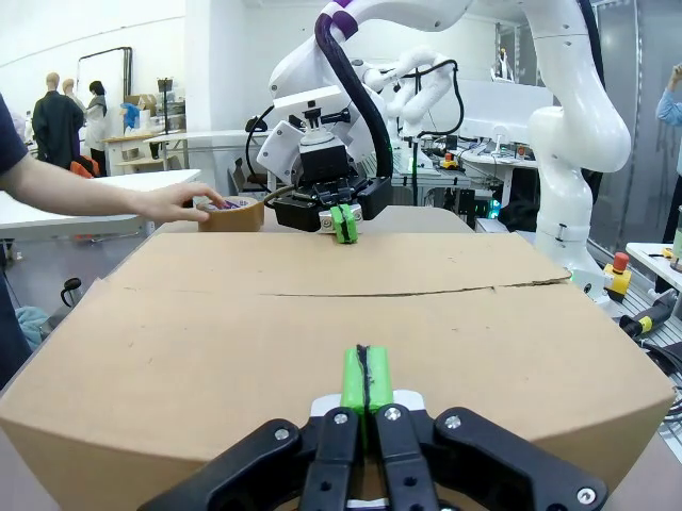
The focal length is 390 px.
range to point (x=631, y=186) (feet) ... 10
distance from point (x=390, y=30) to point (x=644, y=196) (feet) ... 12
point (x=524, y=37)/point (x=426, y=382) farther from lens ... point (x=524, y=37)
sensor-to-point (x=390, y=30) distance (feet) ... 14
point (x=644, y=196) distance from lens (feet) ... 9
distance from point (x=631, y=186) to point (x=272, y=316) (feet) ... 13
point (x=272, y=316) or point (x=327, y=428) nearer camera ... point (x=327, y=428)
